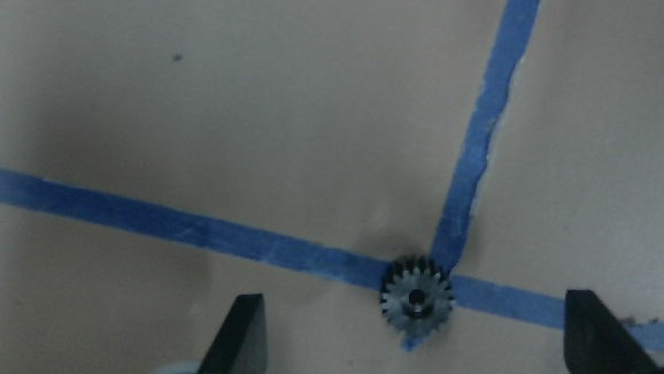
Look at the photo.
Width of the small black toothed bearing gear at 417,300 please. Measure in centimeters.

2.2 centimeters

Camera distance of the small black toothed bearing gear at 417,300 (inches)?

6.4 inches

